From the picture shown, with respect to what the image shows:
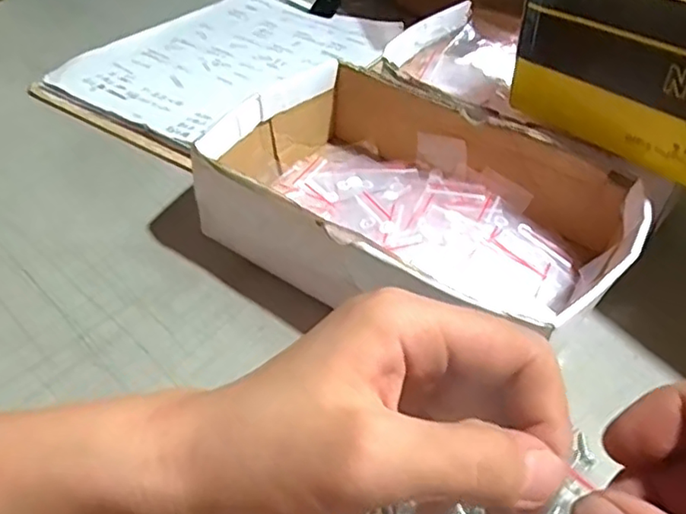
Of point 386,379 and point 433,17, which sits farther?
point 433,17

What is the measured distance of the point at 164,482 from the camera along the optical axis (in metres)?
0.183

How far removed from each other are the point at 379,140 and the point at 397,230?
0.118 metres

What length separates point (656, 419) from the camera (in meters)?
0.174

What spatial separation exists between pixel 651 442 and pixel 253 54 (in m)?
0.497

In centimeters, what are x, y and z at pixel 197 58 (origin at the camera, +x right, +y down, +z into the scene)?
(-13.3, -18.2, 55.2)

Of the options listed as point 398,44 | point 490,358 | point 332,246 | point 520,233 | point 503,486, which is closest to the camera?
point 503,486

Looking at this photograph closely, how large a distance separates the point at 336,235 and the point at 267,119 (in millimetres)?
143

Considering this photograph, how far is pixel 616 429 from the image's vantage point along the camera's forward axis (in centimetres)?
18.1

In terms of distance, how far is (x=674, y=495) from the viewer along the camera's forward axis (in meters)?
0.175

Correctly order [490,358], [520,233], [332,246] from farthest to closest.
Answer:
[520,233] → [332,246] → [490,358]

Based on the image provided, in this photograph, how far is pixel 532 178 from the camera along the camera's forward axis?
403 millimetres

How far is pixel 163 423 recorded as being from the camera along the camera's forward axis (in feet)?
0.628

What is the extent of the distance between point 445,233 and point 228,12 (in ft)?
1.326

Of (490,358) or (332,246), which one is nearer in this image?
(490,358)

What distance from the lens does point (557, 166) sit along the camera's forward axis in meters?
0.389

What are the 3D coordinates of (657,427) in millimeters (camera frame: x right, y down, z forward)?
(91, 49, 174)

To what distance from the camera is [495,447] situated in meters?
0.163

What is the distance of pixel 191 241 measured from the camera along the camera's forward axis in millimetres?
401

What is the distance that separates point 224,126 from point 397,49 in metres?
0.181

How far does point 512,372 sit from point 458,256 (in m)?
0.181

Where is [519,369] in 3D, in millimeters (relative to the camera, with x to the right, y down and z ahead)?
(54, 35, 186)

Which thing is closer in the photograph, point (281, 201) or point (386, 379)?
point (386, 379)
